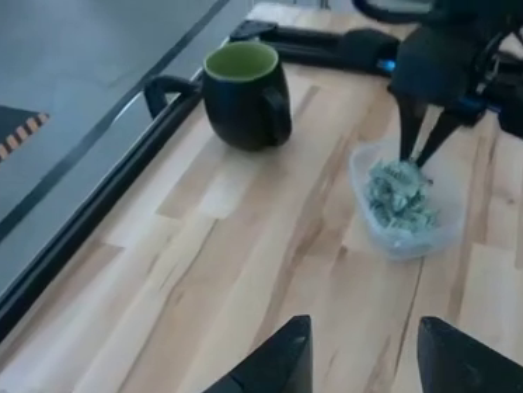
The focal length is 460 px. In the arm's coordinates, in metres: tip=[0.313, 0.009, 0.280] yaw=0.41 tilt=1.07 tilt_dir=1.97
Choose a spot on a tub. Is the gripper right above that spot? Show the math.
Tub: at (403, 207)
Going straight down, the gripper lands: below the picture
Error right in the picture ~ 0.076 m
Error up in the picture ~ 0.308 m
Picture right, in the arm's axes = (cos(yaw), sin(yaw)) = (cos(0.41), sin(0.41)) = (0.917, 0.399)
Picture up, in the arm's axes = (-sin(yaw), cos(yaw)) = (-0.399, 0.917)
Move = error right * picture right + error up * picture up = 0.076 * (0.917, 0.399) + 0.308 * (-0.399, 0.917) = (-0.053, 0.313) m
Target = tip + move = (0.313, 0.009) + (-0.053, 0.313) = (0.260, 0.322) m
Length of the move = sqrt((-0.053)**2 + 0.313**2) = 0.317 m
Lined up (within 0.02 m)? 0.317 >= 0.02, so no
